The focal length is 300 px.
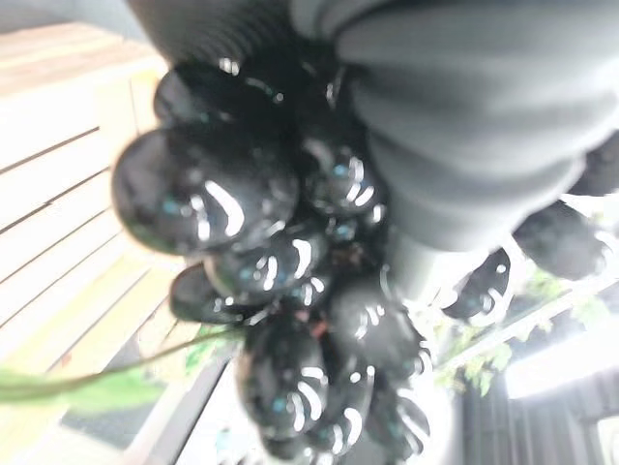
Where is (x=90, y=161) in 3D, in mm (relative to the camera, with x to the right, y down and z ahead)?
(-311, -121, 420)

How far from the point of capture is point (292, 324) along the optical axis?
83 mm

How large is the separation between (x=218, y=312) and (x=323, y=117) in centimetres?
6.0

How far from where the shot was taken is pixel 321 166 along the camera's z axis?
0.208ft

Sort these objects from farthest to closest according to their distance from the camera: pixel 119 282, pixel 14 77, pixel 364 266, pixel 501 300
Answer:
pixel 119 282
pixel 14 77
pixel 501 300
pixel 364 266

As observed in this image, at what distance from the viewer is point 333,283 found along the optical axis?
0.087 metres

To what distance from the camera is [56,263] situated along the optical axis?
42.1 centimetres

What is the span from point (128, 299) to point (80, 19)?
38.8 centimetres

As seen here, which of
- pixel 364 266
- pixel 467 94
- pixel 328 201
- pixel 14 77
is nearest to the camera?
pixel 467 94

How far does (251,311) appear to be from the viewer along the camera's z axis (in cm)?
8.7

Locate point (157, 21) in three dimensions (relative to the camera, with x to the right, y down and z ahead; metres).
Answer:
(-0.034, -0.049, 0.066)

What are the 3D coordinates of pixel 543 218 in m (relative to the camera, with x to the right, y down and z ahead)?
(0.093, -0.013, 0.123)

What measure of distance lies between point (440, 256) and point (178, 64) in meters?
0.076

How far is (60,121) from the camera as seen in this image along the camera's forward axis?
0.364m

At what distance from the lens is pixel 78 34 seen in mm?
330

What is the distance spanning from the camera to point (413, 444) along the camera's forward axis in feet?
0.313

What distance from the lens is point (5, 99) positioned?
214mm

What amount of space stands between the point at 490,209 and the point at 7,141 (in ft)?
1.487

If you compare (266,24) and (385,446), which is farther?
(385,446)

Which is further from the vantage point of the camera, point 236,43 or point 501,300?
point 501,300

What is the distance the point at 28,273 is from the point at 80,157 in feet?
0.537

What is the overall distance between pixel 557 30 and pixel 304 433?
101 millimetres

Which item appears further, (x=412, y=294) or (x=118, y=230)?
(x=118, y=230)
